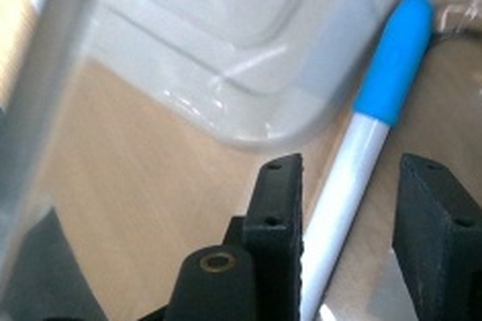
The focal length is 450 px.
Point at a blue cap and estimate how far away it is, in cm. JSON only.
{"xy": [403, 43], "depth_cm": 15.9}
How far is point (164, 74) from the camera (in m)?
0.198
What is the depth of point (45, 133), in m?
0.219
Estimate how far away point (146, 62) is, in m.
0.201
